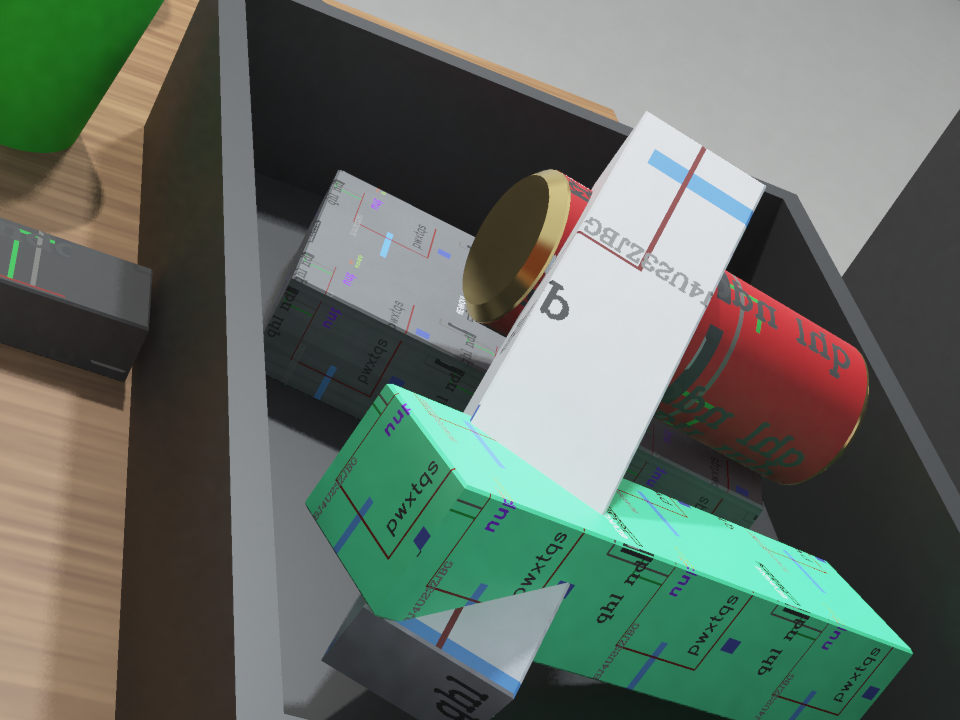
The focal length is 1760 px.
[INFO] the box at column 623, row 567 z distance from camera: 450 mm.
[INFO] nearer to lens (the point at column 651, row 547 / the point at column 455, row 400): The point at column 651, row 547.
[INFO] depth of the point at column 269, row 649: 365 mm.
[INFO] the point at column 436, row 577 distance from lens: 421 mm.
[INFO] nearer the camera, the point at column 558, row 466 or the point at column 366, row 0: The point at column 558, row 466.
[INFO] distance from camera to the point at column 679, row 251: 505 mm.
